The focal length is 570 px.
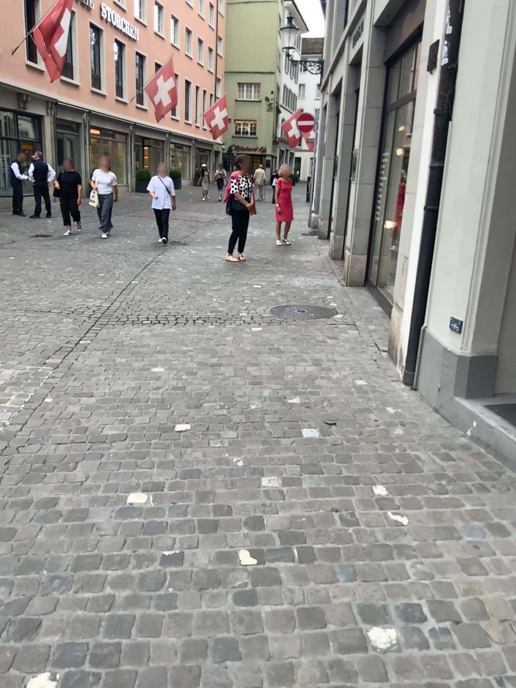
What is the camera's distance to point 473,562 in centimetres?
210

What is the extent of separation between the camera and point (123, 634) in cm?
176

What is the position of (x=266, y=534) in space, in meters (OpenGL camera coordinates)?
(0.04, -0.78, -2.24)

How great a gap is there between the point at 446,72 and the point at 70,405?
302cm

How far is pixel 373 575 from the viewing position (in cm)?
202

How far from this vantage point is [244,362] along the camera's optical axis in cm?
435

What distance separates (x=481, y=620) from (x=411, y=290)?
7.92 ft

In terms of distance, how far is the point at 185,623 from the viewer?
1805mm

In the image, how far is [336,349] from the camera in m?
4.70

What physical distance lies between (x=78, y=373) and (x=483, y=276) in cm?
273

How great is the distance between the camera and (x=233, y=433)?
318 cm

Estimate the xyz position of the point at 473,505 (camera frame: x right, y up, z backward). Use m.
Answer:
(0.93, -0.73, -2.45)

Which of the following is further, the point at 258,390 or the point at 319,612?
the point at 258,390

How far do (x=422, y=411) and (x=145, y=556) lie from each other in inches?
78.7

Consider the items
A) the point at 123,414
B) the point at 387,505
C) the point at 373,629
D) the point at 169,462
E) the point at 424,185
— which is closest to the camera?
the point at 373,629

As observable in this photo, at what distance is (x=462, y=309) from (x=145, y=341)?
265 centimetres

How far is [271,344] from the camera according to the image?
4.81 metres

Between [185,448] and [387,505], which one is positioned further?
[185,448]

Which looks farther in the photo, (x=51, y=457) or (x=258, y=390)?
(x=258, y=390)

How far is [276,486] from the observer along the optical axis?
2604mm

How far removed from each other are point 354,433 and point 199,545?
4.21ft

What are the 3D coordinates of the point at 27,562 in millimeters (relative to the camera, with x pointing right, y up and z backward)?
(-839, -821, -2082)

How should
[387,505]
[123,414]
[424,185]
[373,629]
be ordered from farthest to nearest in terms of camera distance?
[424,185], [123,414], [387,505], [373,629]
